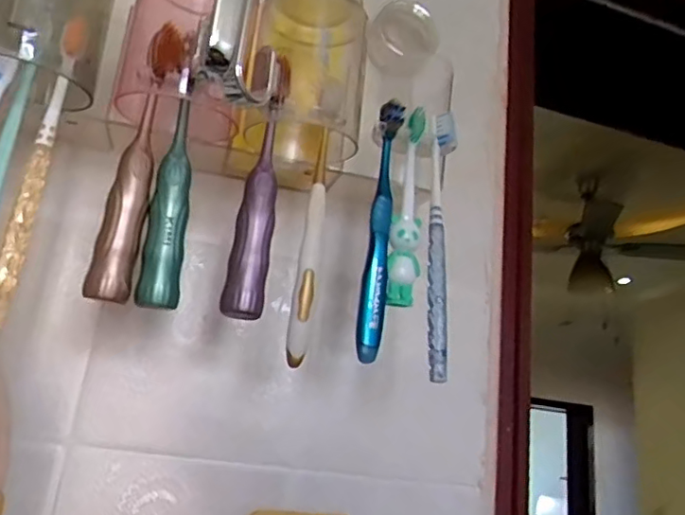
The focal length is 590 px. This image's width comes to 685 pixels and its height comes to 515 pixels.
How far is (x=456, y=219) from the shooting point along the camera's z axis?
0.516 m

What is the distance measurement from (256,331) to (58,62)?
8.51 inches

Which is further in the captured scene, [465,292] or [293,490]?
[465,292]

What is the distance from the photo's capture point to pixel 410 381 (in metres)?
0.458

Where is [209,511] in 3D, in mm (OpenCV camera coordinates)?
(-89, 169, 392)

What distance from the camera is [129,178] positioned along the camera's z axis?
1.114 feet

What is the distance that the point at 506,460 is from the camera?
1.506 feet

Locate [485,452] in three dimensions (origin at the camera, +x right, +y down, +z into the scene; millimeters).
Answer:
(112, 151, 457)

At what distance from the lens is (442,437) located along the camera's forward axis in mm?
453

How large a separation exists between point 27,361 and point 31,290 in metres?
0.047

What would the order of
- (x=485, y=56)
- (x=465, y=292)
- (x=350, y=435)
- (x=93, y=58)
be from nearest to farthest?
(x=93, y=58), (x=350, y=435), (x=465, y=292), (x=485, y=56)

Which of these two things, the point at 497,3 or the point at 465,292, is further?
the point at 497,3

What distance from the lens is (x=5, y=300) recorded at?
0.994ft

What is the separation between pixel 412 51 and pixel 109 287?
35.0 cm

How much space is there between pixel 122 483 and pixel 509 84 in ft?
1.524

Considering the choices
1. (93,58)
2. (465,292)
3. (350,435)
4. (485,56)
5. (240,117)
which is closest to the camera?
(93,58)

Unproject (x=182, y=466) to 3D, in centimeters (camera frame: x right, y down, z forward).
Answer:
(-10.8, 14.0, 39.5)

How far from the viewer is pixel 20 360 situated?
1.251 feet

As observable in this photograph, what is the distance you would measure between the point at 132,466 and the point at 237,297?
14.9cm

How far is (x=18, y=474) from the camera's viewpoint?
365mm

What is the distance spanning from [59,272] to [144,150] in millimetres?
120

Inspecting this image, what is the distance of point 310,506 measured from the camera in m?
0.409
